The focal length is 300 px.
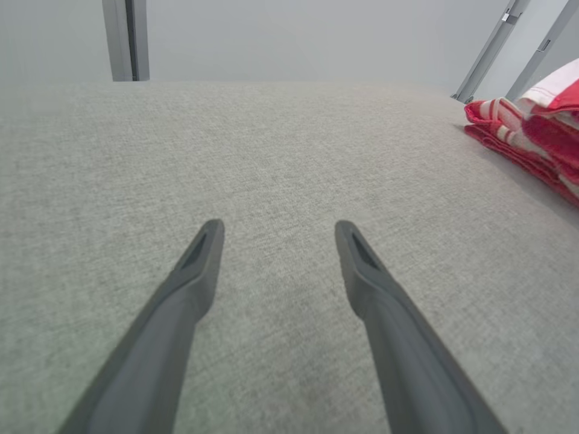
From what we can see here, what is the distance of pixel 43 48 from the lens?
0.406 m

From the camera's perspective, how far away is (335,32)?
64.7 cm

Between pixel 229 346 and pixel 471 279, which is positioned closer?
pixel 229 346

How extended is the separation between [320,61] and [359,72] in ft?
0.438

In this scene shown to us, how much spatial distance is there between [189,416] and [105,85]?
241 mm

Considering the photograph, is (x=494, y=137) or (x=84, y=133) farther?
(x=494, y=137)

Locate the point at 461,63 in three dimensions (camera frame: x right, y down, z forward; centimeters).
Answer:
(55.3, -49.2, 92.2)

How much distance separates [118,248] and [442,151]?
0.826ft

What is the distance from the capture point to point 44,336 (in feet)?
0.288

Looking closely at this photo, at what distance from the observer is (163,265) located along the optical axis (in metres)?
0.114

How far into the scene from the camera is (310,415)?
9.0 cm

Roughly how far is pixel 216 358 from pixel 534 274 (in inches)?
6.83

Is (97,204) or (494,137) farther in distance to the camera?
(494,137)

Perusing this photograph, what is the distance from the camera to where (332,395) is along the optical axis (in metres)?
0.095

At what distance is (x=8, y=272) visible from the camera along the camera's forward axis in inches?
3.89

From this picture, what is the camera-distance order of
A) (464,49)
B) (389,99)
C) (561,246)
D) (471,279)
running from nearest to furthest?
(471,279) < (561,246) < (389,99) < (464,49)

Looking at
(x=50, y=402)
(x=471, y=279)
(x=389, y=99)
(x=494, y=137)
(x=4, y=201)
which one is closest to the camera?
(x=50, y=402)

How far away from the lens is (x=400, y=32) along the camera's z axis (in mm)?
733

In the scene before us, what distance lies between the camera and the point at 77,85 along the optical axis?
8.55 inches

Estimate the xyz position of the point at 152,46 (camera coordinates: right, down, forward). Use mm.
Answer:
(-233, -292, 491)

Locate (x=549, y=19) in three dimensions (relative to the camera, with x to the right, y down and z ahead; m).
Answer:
(0.796, -0.606, 0.847)

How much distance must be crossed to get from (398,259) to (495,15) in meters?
1.100

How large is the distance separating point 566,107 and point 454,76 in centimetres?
89.6
